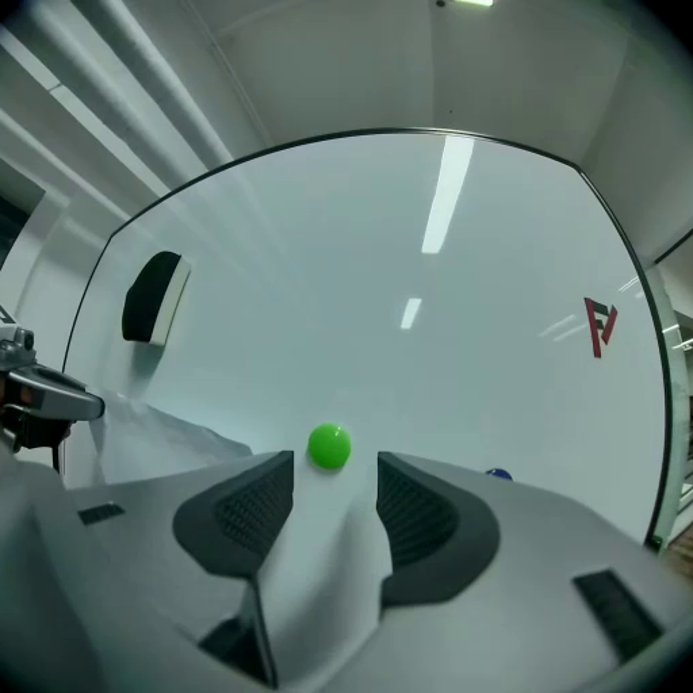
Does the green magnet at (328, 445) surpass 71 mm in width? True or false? False
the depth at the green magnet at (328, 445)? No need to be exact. 129 mm
